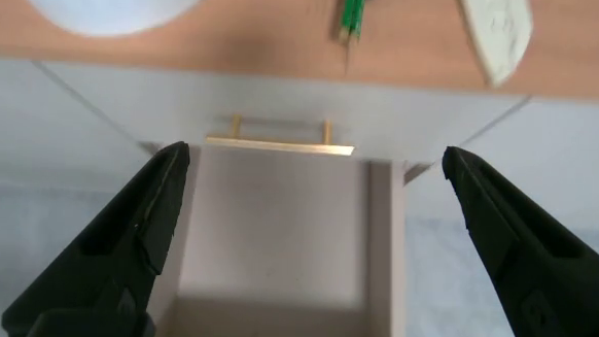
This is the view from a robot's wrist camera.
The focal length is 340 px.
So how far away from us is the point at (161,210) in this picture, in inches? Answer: It's about 3.8 in away.
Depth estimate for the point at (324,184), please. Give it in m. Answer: Its depth is about 0.619 m.
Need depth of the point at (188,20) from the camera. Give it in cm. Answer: The camera is 24.3 cm from the point at (188,20).
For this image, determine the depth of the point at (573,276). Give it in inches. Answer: Its depth is about 2.9 in.
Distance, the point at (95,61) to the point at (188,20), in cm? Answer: Looks like 7.3 cm.
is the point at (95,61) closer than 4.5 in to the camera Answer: no
